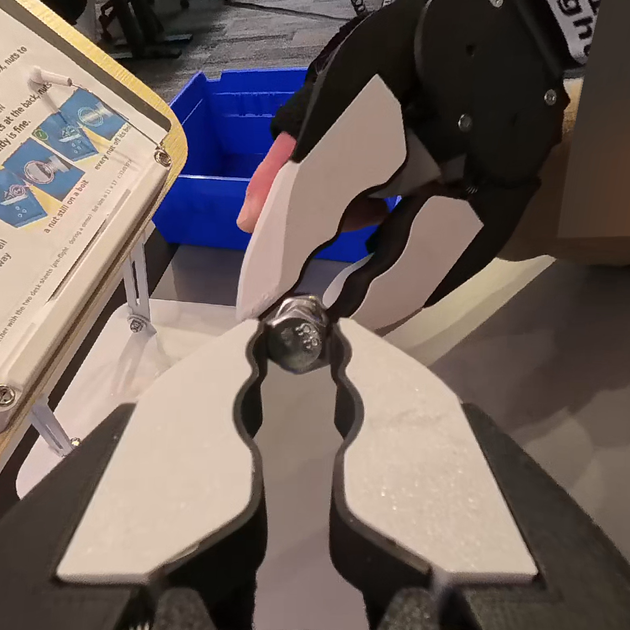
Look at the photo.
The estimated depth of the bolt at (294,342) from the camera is 128 millimeters.
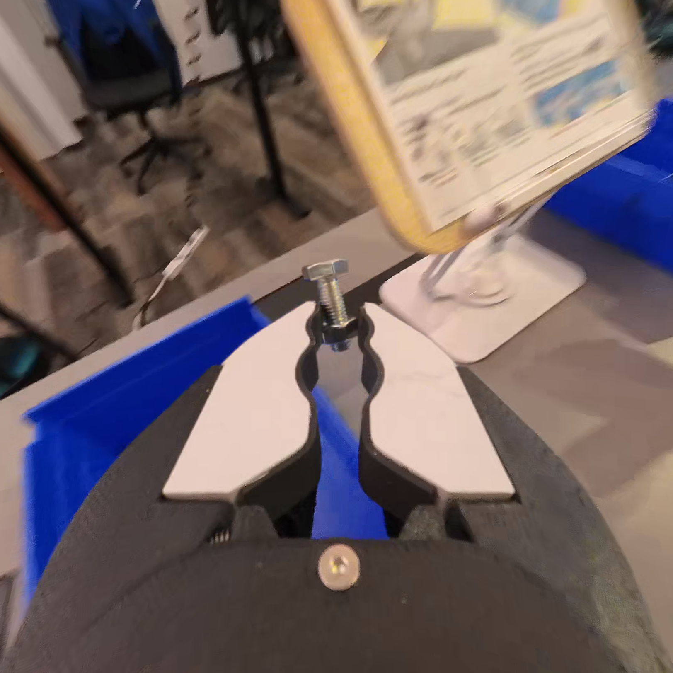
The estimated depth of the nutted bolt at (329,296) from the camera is 133 millimeters.
